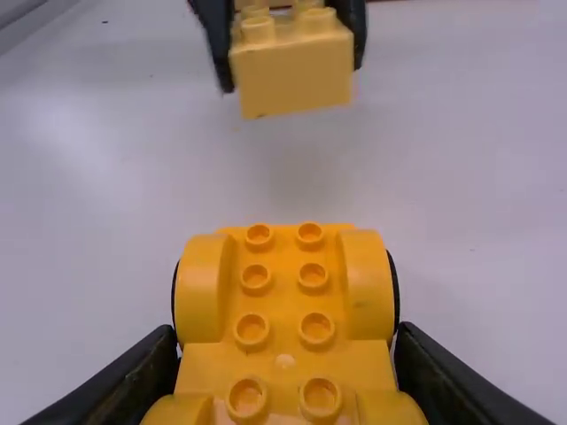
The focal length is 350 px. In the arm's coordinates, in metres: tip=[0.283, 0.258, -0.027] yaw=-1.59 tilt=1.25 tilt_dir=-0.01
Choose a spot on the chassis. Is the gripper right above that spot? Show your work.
Chassis: at (283, 300)
Spot straight below the gripper: (287, 343)
Offset right in the picture ≈ 0.000 m
Offset up in the picture ≈ 0.007 m
Picture right, in the arm's axes = (cos(yaw), sin(yaw)) = (cos(-1.59), sin(-1.59)) = (-0.019, -1.000)
Picture up, in the arm's axes = (-sin(yaw), cos(yaw)) = (1.000, -0.019)
Move = offset right * picture right + offset up * picture up = 0.000 * (-0.019, -1.000) + 0.007 * (1.000, -0.019) = (0.007, 0.000) m
New position = tip + move = (0.283, 0.258) + (0.007, 0.000) = (0.290, 0.258) m
Length of the move = sqrt(0.007^2 + 0.000^2) = 0.007 m
Lined up (within 0.02 m)? 0.007 < 0.02, so yes
